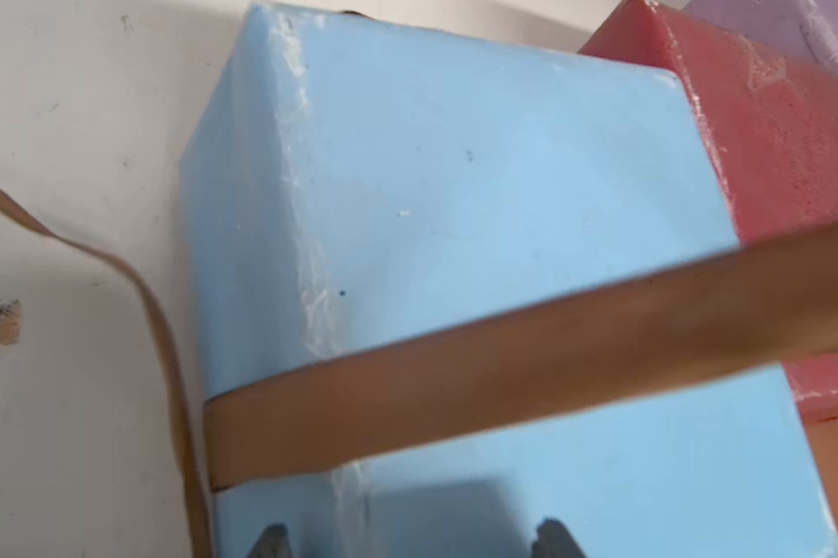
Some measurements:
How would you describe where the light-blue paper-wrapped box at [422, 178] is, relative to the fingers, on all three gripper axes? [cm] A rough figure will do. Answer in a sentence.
The move is 1 cm to the right, 4 cm up and 5 cm forward.

